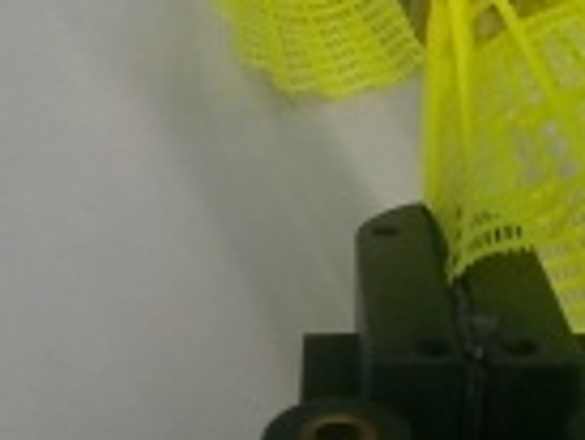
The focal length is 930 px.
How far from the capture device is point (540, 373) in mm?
72

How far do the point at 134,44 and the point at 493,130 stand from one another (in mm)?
106

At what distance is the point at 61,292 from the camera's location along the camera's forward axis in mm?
152

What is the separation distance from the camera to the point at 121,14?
18.8 centimetres

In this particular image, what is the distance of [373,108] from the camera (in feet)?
0.594

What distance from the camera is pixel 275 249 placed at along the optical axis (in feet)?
0.526

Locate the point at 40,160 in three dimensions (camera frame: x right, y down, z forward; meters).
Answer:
(-0.044, -0.010, 0.166)

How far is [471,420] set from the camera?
0.075m

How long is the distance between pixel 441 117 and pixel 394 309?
0.027 metres

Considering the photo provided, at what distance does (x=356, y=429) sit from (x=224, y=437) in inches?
2.90

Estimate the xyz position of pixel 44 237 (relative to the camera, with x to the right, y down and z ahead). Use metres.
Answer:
(-0.041, 0.003, 0.157)

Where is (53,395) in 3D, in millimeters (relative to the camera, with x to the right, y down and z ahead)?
(-35, 26, 141)

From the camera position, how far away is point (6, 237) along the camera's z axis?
0.156m

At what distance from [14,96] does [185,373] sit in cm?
6.4

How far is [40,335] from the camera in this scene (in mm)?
147

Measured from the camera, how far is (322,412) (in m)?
0.071

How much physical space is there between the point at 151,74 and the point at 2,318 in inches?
2.24
